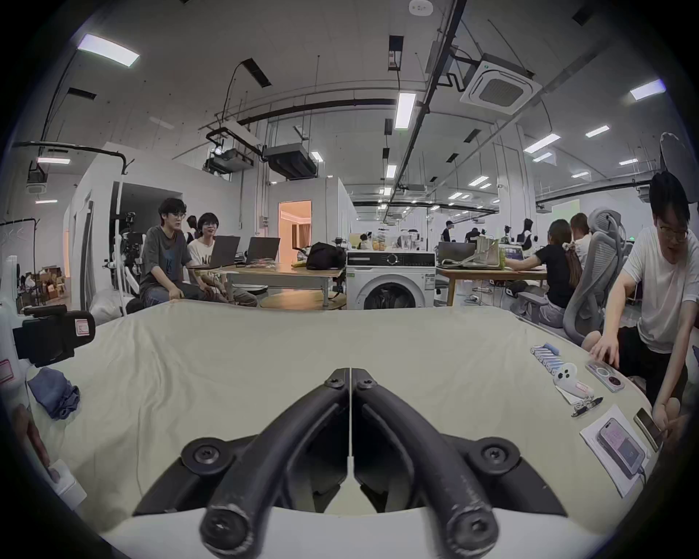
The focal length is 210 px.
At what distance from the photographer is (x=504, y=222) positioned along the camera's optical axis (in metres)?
4.90

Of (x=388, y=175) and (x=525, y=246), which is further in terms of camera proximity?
(x=388, y=175)

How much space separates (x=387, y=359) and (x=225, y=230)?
240.01 inches

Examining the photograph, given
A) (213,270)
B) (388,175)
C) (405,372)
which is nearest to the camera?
(405,372)

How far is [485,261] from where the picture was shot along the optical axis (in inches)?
48.69

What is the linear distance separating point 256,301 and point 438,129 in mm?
7471

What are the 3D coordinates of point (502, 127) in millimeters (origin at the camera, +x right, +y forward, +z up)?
(3933, 3354, 3923)

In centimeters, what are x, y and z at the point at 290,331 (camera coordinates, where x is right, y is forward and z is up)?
(-21.4, 72.0, -18.9)

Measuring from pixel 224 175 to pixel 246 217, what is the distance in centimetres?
161.1

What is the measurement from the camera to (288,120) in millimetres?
5023

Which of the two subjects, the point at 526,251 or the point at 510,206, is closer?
the point at 526,251

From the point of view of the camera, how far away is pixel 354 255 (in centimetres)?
131.1

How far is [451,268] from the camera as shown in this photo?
4.104ft

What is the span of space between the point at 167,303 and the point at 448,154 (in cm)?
947.0

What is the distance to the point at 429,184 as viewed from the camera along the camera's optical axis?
302.18 inches

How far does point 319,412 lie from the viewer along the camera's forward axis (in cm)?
6.8

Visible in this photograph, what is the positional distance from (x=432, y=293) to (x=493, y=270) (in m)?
0.47

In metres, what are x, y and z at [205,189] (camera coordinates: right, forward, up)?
(-3.784, 4.234, 2.380)

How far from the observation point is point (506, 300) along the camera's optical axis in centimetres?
324.6

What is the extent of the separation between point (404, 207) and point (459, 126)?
383.9cm

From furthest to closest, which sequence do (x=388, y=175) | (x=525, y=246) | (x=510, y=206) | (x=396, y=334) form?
(x=388, y=175) → (x=510, y=206) → (x=525, y=246) → (x=396, y=334)

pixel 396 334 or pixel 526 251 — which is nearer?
pixel 396 334

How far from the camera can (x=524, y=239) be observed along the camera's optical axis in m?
2.92
